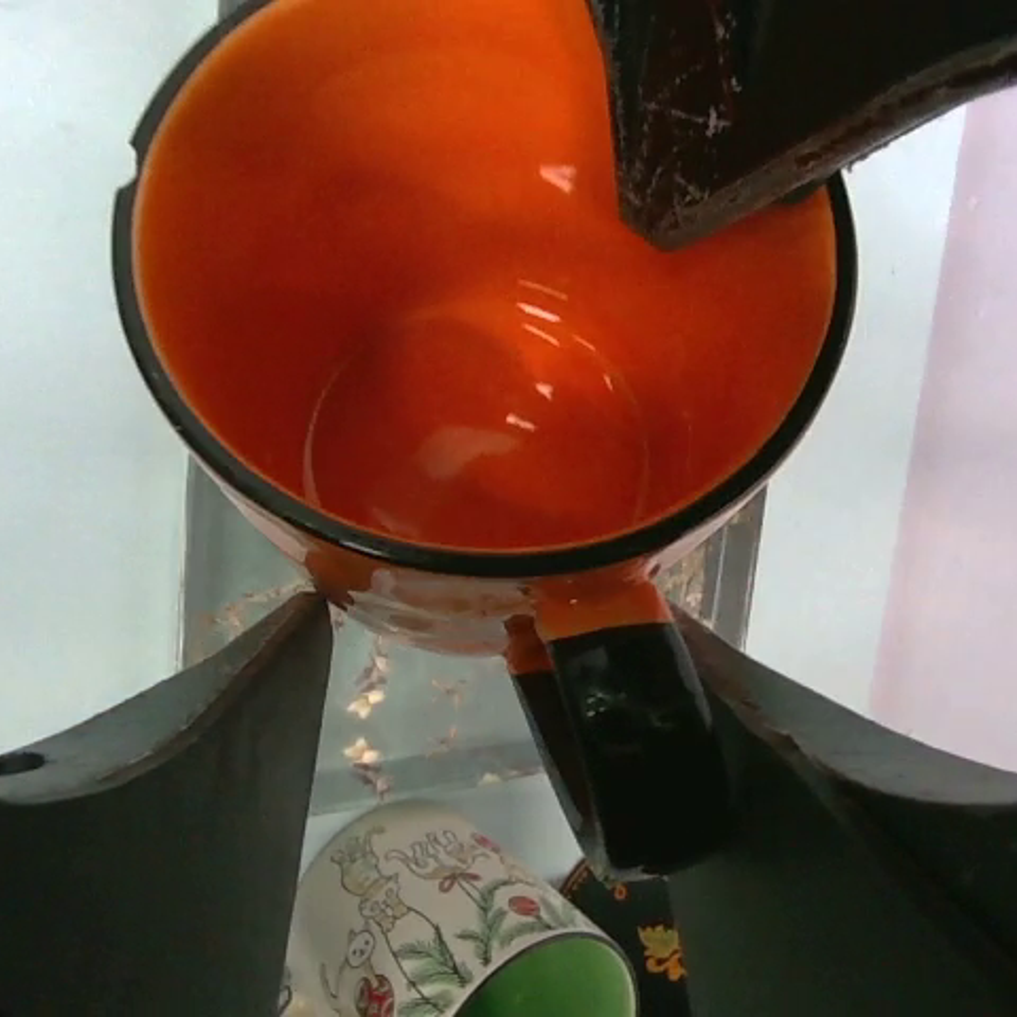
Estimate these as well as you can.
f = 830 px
> Would a ruler show the black handle at pixel (617, 715) as wider than 50 mm? (Y/N)
N.
> Checking: how far is the glossy orange mug from my camera right now?
167 mm or so.
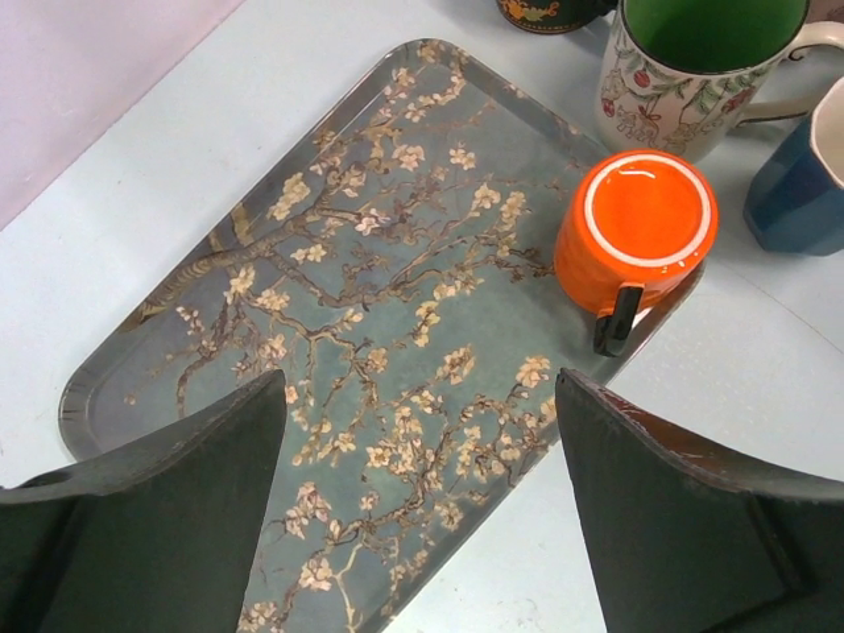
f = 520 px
> Would a ruler show the orange mug at pixel (640, 224) as wider than 200 mm? (Y/N)
N.
> Checking: how far is the blue mug at pixel (795, 197) from my camera right now?
295 mm or so.
